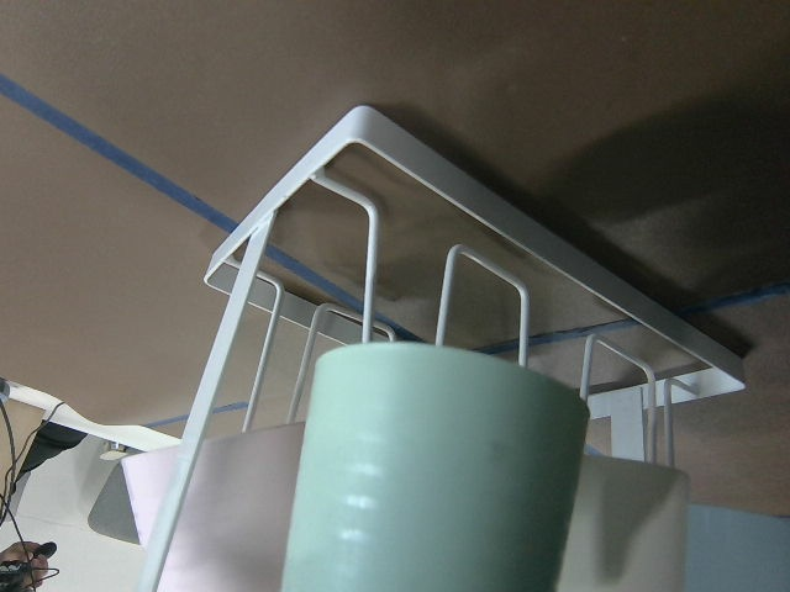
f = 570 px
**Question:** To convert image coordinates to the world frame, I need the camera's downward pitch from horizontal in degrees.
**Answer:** 29 degrees

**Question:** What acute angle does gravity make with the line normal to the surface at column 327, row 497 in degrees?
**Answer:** 82 degrees

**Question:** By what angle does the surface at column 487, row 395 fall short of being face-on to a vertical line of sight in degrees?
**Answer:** 79 degrees

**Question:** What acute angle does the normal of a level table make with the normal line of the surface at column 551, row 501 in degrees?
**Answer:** 77 degrees

